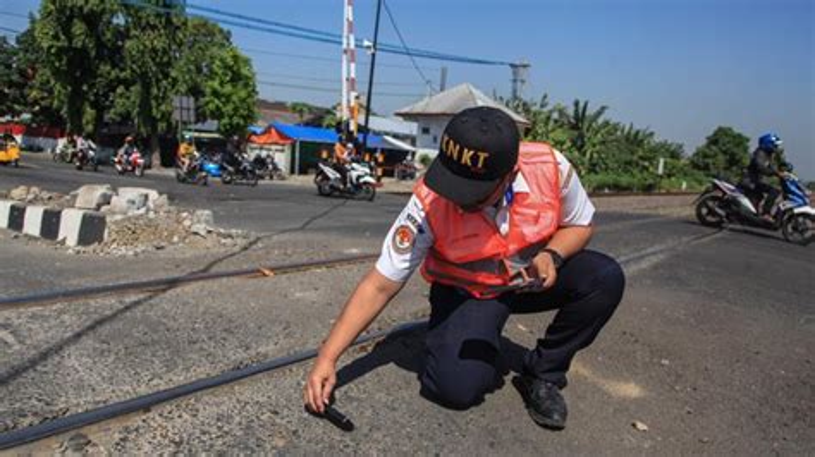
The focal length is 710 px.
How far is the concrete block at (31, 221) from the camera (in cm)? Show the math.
Opposite edges: (34, 205), (31, 235)
True size ≈ 31.8 cm
Size in the image = sqrt((34 - 31)^2 + (235 - 205)^2) = 30 px
Distance = focal length * true size / size in the image = 710 * 31.8 / 30 = 752.6 cm
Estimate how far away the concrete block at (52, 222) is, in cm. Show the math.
Opposite edges: (52, 208), (48, 239)
True size ≈ 32.2 cm
Size in the image = sqrt((52 - 48)^2 + (239 - 208)^2) = 31 px
Distance = focal length * true size / size in the image = 710 * 32.2 / 31 = 737.5 cm
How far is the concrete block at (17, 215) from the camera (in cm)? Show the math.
Opposite edges: (17, 203), (14, 230)
True size ≈ 30.6 cm
Size in the image = sqrt((17 - 14)^2 + (230 - 203)^2) = 27 px
Distance = focal length * true size / size in the image = 710 * 30.6 / 27 = 804.7 cm
